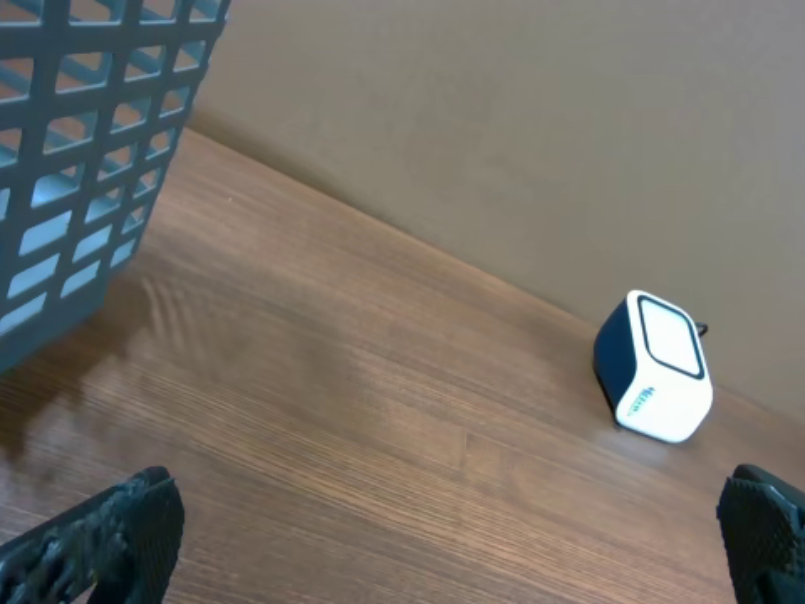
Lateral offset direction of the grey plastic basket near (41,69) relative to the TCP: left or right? left
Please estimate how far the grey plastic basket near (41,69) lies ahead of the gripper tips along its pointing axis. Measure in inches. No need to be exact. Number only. 4
